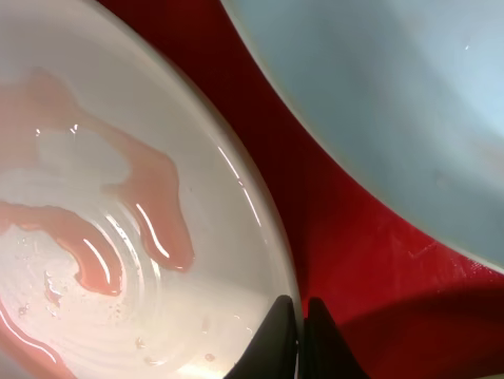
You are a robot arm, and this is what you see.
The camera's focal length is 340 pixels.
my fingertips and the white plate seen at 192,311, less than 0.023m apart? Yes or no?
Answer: no
